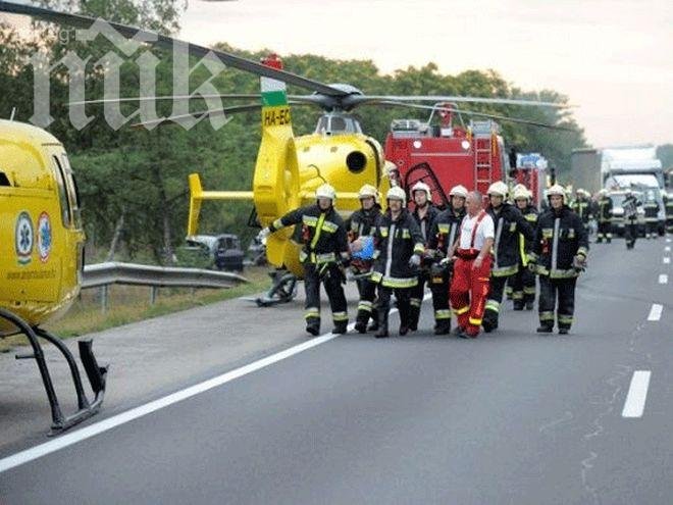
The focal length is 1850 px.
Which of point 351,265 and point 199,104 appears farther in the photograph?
point 199,104

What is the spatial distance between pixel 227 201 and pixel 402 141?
3827 cm

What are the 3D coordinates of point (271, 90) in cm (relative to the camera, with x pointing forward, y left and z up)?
(2466, 86, 216)

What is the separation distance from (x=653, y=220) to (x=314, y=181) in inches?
1731

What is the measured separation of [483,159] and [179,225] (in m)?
31.7

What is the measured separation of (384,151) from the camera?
1366 inches

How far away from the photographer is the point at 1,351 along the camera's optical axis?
1897 centimetres

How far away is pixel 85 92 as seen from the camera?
198 feet

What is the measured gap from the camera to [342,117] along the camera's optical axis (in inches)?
1131

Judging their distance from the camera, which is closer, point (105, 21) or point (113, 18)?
point (105, 21)

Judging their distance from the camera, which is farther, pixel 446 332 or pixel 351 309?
pixel 351 309

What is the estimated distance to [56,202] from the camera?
14070 mm

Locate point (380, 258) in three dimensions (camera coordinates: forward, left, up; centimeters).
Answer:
(2164, -52, -7)

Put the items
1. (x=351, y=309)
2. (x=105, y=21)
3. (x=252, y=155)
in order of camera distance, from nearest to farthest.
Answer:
1. (x=105, y=21)
2. (x=351, y=309)
3. (x=252, y=155)

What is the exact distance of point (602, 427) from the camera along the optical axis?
13078 millimetres

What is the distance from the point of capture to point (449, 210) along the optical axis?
22.8m

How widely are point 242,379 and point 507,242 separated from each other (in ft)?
25.6

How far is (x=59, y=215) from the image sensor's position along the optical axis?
1417cm

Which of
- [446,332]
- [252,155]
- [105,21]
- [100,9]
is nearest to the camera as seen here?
[105,21]

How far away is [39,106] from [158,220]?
634cm

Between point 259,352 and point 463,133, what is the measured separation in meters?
16.2

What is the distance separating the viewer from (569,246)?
71.2ft

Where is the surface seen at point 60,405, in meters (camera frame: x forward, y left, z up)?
(14.67, 2.18, -1.21)
